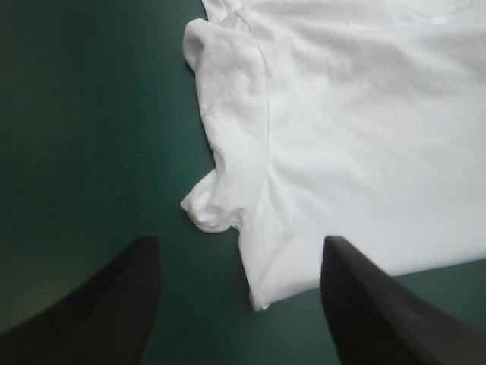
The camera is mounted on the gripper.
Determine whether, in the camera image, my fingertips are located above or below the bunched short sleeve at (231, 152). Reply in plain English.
The fingertips appear below the bunched short sleeve at (231, 152) in the camera image.
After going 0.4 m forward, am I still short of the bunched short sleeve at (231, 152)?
no
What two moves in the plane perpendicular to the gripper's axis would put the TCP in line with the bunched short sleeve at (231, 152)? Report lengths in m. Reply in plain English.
The in-plane displacement from the gripper axis to the bunched short sleeve at (231, 152) amounts to 0.007 m left and 0.033 m down.
